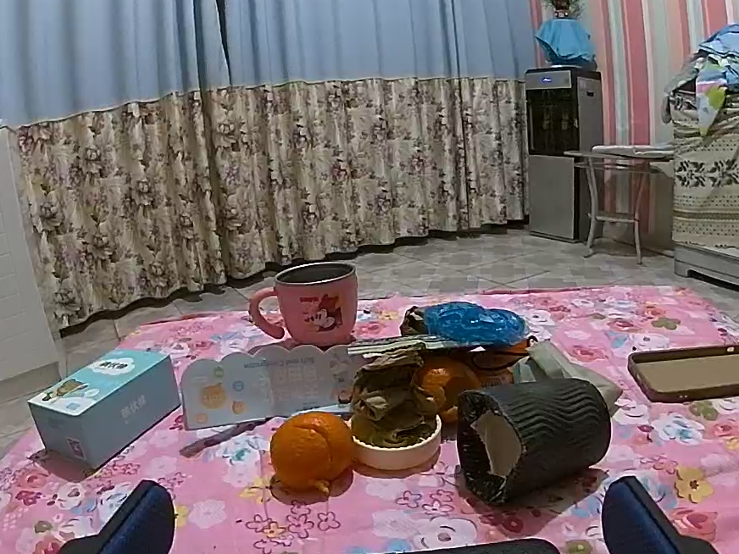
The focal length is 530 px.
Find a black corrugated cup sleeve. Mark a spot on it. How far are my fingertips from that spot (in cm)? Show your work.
Where the fingertips would meet: pixel (384, 474), depth ≈ 13.1 cm
Black corrugated cup sleeve: pixel (534, 437), depth ≈ 25.1 cm
Ahead = object depth − fingertip depth = 25.1 − 13.1 = 12.0 cm
Right of the fingertips ≈ 7.4 cm
Down from the fingertips ≈ 1.5 cm
Distance = √(ahead² + right² + down²) = √(12.0² + 7.4² + 1.5²) = 14.2 cm
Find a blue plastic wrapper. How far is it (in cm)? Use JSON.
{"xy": [475, 323], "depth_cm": 36.5}
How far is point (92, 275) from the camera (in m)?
2.090
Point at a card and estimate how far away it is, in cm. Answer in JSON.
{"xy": [263, 385], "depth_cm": 39.0}
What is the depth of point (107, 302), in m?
2.164
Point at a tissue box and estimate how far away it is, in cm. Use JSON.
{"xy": [106, 403], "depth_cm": 34.0}
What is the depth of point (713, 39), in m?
1.744
